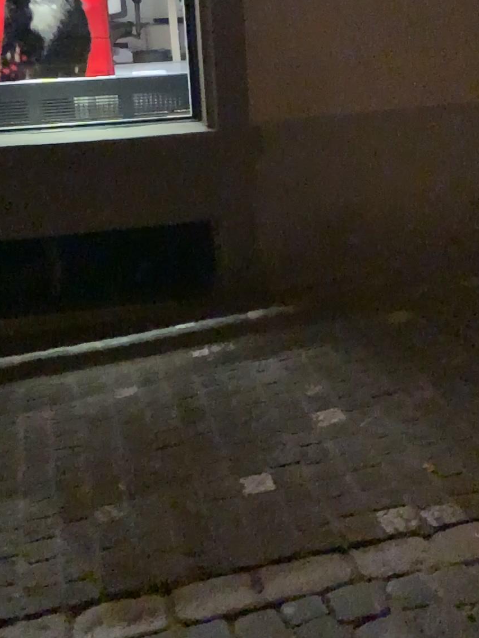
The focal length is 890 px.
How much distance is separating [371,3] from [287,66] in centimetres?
45

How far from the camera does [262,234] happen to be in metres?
4.09

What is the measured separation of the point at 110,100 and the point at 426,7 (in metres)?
1.47

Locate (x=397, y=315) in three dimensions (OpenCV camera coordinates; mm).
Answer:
(673, -18, 3803)

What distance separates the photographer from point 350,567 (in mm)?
2340

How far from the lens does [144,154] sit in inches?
151

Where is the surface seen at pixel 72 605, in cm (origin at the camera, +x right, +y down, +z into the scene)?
(-43, 73, 232)

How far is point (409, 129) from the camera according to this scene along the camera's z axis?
4.05m

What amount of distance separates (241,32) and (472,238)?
1.49 metres

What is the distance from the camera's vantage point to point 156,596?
7.59 ft

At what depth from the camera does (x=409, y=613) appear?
7.05ft

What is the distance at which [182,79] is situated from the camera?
13.4 feet

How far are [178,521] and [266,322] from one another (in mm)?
1435

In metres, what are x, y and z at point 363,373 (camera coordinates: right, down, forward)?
(0.46, 0.20, 3.34)

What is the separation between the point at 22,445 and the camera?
10.2 feet

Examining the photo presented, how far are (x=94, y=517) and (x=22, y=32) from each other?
90.5 inches

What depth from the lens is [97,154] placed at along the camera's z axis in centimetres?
380
